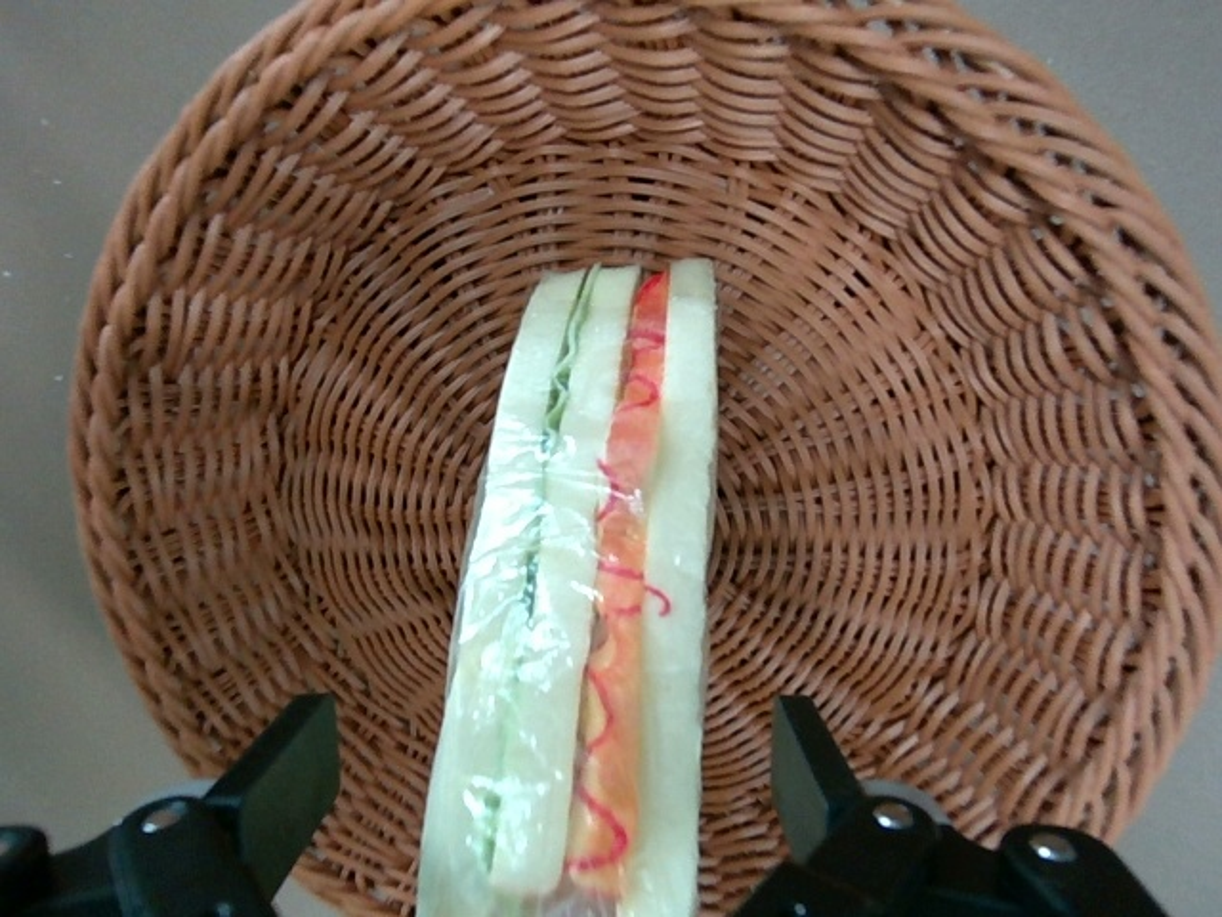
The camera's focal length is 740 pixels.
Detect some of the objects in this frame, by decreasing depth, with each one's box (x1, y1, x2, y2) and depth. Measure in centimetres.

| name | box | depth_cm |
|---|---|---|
| brown wicker basket | [71, 0, 1222, 913] | 20.6 |
| wrapped sandwich | [418, 260, 716, 917] | 13.1 |

